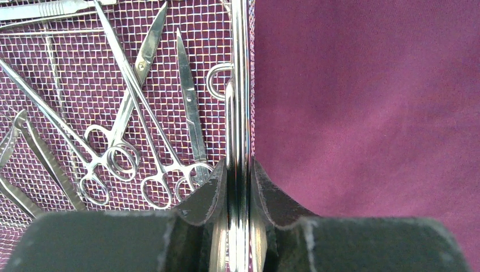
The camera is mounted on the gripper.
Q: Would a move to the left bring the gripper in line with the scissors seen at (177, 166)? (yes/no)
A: yes
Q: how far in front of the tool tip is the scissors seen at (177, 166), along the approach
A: About 2.3 cm along the axis.
